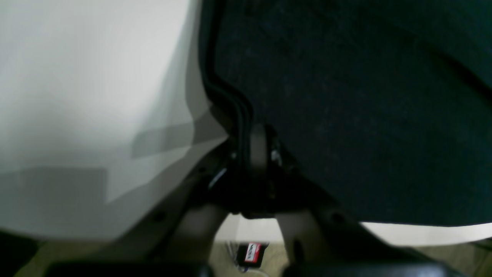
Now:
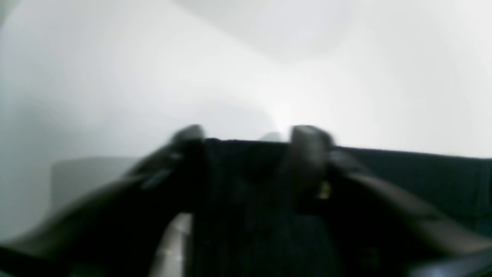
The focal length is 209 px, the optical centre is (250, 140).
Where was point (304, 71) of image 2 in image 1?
out of view
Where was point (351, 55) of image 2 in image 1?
out of view
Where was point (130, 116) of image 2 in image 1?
out of view
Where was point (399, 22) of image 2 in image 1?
out of view
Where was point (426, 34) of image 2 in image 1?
out of view
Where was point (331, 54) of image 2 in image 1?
out of view
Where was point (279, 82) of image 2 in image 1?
out of view
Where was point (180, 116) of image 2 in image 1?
out of view
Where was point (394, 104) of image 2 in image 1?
out of view
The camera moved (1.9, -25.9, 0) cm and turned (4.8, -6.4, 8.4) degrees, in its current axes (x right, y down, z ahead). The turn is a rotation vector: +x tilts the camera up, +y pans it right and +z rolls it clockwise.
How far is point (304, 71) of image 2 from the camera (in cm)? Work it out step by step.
Same point in image 1: out of view, so can't triangulate
Depth by eye ~ 12.3 cm
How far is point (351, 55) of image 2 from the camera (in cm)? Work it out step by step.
Same point in image 1: out of view, so can't triangulate
Depth by eye ~ 12.7 cm
